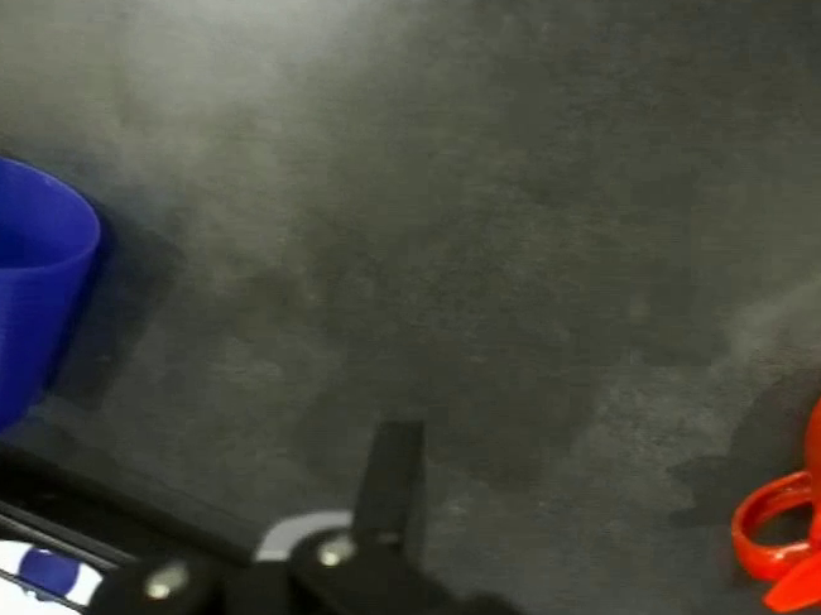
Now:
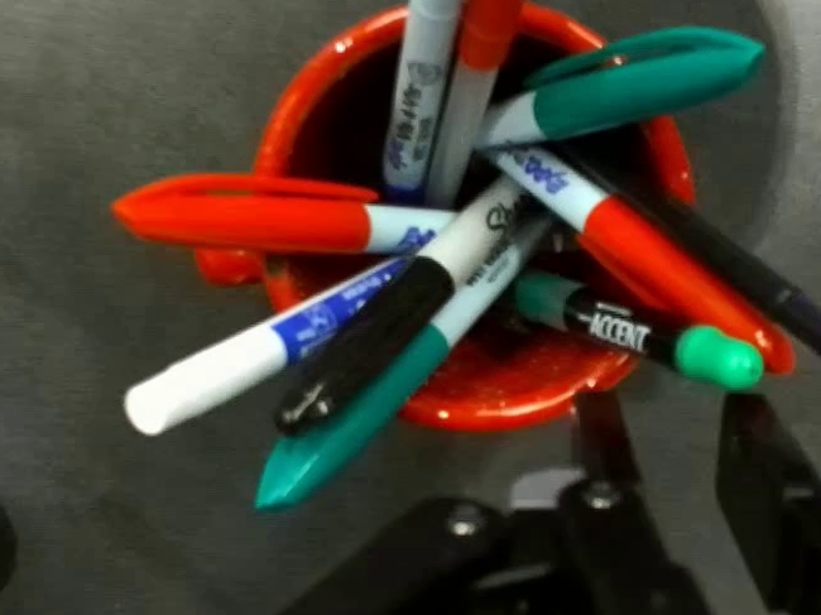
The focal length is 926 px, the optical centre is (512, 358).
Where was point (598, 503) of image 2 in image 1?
on the gripper
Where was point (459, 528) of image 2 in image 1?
on the gripper
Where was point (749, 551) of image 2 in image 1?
on the gripper
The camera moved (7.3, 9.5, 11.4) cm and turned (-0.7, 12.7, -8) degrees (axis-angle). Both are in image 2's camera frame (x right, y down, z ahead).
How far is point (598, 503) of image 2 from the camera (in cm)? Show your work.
In image 1: it moves with the camera, so can't triangulate
Estimated depth ≈ 12.4 cm
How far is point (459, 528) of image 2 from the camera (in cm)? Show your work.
In image 1: it moves with the camera, so can't triangulate
Estimated depth ≈ 11.6 cm
